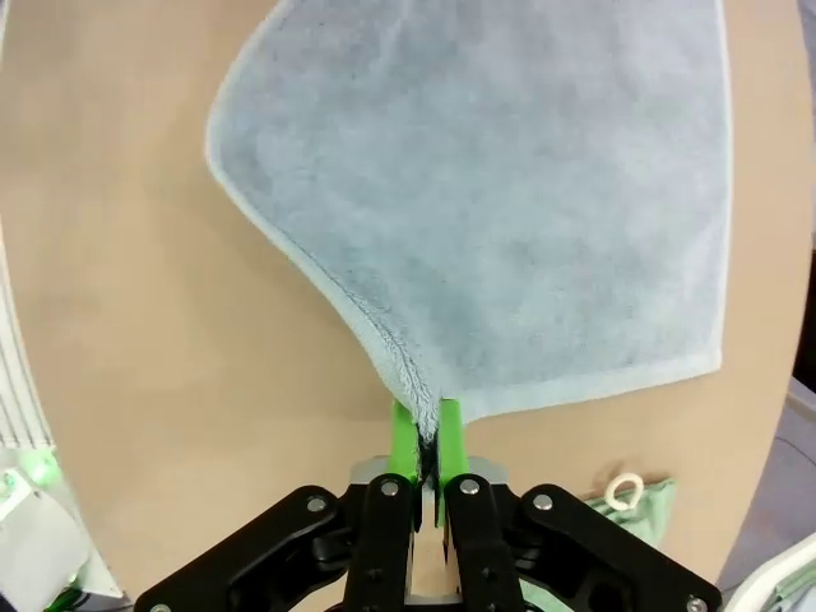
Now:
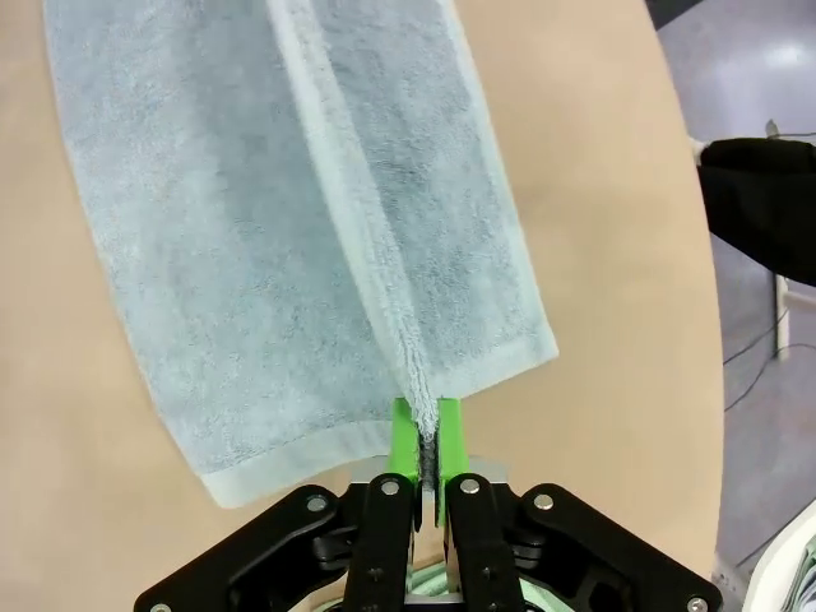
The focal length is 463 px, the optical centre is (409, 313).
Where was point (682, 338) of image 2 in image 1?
[773, 378]
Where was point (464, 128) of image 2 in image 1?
[722, 205]
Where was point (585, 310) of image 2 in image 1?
[738, 340]
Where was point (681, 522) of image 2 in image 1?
[725, 516]
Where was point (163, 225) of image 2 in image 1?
[545, 188]
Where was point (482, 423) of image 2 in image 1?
[667, 396]
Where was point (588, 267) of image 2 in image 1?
[748, 314]
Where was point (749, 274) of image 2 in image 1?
hidden
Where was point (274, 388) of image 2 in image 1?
[570, 333]
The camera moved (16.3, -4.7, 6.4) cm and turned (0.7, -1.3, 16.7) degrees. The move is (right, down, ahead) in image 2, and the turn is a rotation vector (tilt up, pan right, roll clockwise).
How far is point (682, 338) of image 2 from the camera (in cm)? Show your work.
In image 1: (773, 378)
Lens distortion: too large to triangulate
Estimated depth: about 23.1 cm
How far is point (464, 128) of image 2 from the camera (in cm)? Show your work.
In image 1: (722, 205)
Lens distortion: too large to triangulate
Estimated depth: about 18.7 cm
